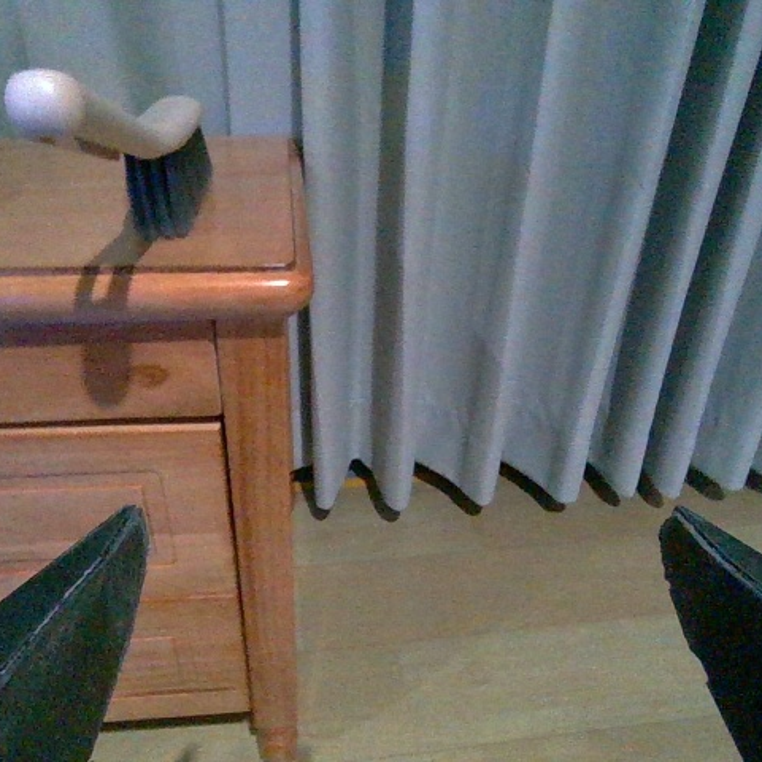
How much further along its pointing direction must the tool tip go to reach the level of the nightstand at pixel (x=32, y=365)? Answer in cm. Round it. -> Roughly 24 cm
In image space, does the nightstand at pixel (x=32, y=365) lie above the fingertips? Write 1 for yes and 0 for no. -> 1
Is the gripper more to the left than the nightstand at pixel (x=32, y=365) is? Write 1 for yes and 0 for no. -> 0
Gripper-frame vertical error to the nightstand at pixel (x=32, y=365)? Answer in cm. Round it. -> 10 cm down
